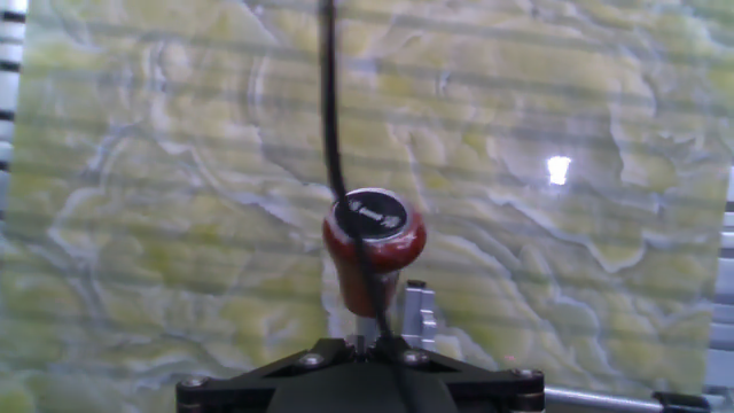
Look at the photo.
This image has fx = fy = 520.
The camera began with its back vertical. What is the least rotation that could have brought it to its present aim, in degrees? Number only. 88
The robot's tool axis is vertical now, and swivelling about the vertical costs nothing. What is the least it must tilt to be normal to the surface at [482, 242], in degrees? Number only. 0
